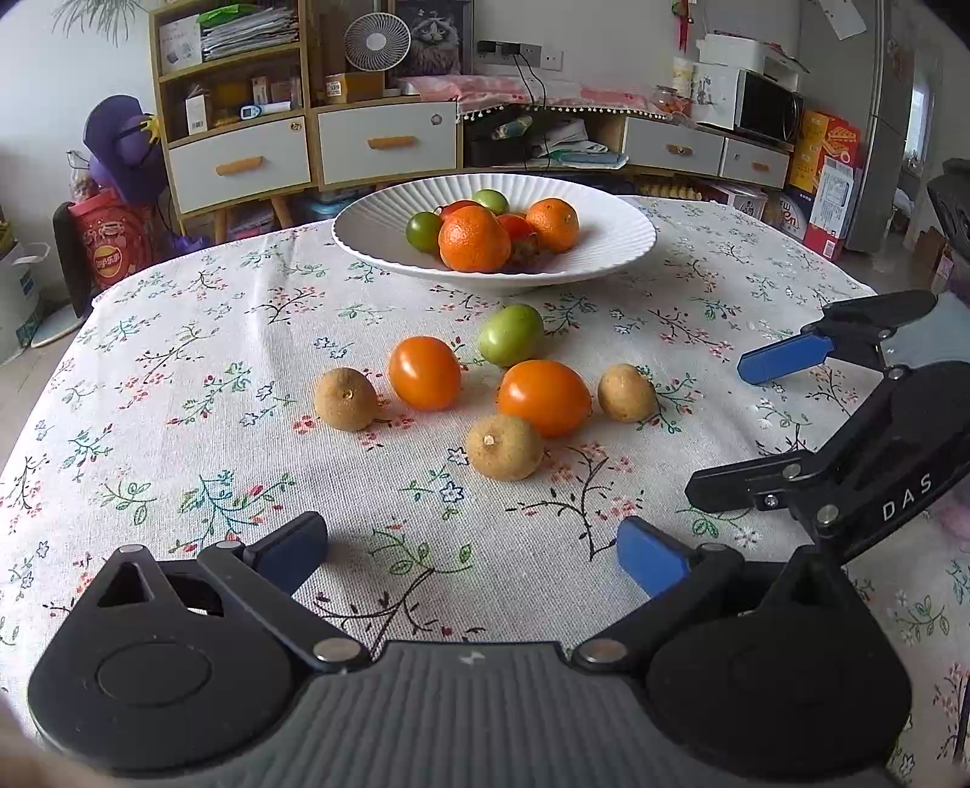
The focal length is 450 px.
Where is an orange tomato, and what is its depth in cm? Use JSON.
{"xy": [422, 370], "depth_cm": 18.1}
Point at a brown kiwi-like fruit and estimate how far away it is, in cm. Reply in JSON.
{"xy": [345, 397], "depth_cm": 17.4}
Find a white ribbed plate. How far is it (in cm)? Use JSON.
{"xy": [618, 233], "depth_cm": 27.0}
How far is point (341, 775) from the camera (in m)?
0.034
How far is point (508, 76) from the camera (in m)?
1.051
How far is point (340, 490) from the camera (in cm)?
16.1
